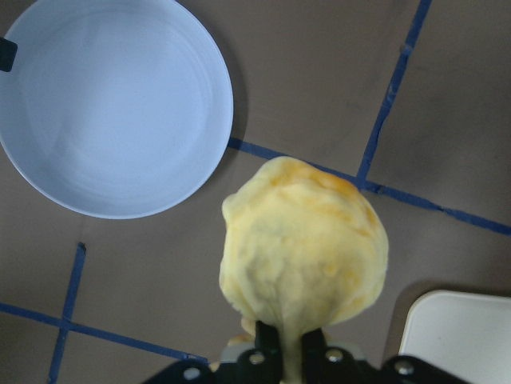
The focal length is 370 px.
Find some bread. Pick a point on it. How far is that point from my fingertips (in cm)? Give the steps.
Where the fingertips would meet: at (284, 325), depth ≈ 16.0 cm
Bread: at (304, 239), depth ≈ 15.2 cm
Forward = object depth - fingertip depth = 15.2 - 16.0 = -0.8 cm
Right of the fingertips ≈ 0.8 cm
Down from the fingertips ≈ -3.8 cm
Distance = sqrt(forward^2 + right^2 + down^2) = sqrt((-0.8)^2 + 0.8^2 + (-3.8)^2) = 4.0 cm
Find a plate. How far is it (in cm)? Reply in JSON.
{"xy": [111, 104], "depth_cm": 34.9}
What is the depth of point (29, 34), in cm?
33.0
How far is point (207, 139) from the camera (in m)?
0.349
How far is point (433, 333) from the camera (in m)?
0.403
